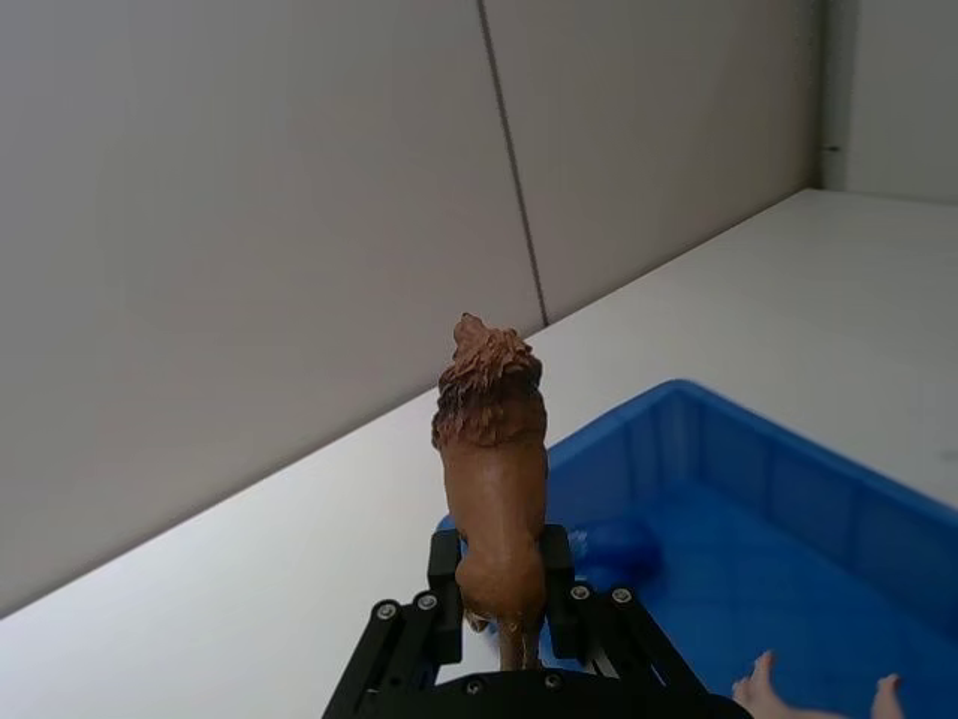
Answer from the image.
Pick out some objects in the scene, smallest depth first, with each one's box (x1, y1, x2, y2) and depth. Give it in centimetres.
- blue object: [567, 515, 662, 586], 30.5 cm
- blue object: [548, 380, 958, 718], 32.9 cm

